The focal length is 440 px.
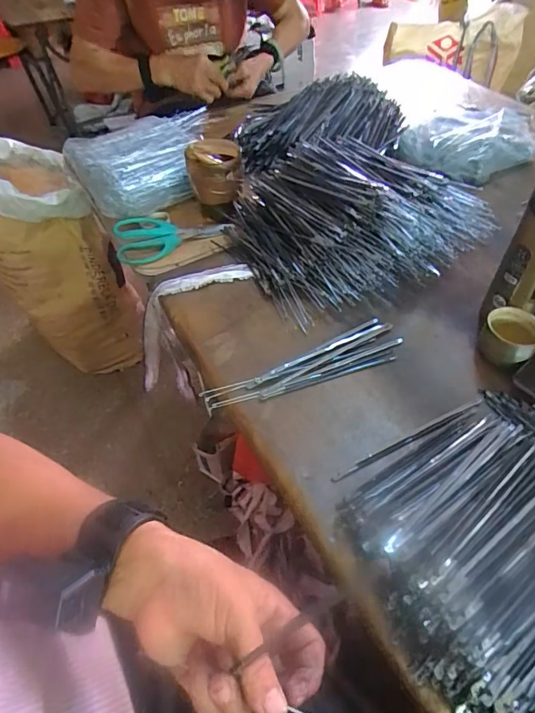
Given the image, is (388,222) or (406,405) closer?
(406,405)

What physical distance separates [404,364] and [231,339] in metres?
0.217

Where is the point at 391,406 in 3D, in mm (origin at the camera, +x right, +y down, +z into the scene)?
(141, 55, 495)

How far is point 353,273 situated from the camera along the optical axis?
1.924ft

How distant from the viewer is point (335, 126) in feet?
2.564

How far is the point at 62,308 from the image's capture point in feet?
3.672

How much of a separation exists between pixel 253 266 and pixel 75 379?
0.884 meters

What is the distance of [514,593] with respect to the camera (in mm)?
345

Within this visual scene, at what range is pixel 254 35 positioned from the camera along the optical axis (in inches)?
76.78

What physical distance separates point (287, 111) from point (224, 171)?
30.5 cm

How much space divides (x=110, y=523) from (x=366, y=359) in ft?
1.127

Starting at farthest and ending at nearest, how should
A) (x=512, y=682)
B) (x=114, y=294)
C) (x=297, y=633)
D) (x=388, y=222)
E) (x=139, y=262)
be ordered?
(x=114, y=294) → (x=139, y=262) → (x=388, y=222) → (x=512, y=682) → (x=297, y=633)

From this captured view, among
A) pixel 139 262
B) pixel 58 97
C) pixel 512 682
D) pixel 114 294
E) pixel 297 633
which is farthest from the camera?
pixel 58 97

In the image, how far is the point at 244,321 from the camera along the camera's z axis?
0.581m

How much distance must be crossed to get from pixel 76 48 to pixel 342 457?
102.3cm

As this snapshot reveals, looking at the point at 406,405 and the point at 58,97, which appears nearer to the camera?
the point at 406,405

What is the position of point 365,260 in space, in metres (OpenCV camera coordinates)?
(0.132, -0.128, 0.581)

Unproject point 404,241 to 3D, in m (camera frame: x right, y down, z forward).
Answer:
(0.184, -0.154, 0.578)

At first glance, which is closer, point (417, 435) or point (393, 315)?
point (417, 435)

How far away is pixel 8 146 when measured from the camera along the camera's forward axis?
41.41 inches

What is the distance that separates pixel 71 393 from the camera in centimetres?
131.2

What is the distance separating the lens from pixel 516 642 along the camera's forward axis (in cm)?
33.0

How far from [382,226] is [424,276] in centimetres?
10.0
